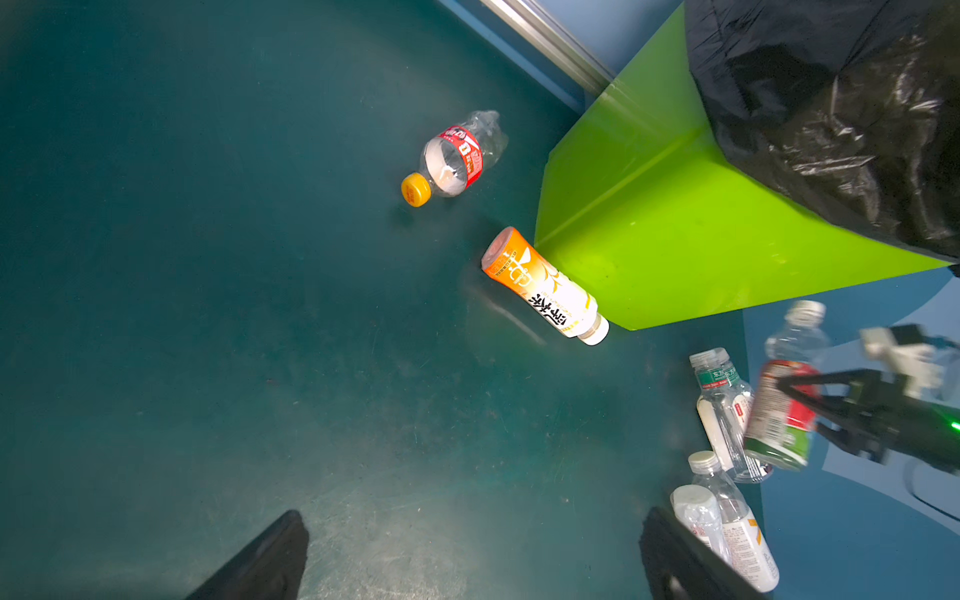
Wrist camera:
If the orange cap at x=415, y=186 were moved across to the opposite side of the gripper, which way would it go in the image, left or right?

right

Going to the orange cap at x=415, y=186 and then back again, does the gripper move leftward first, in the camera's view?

yes

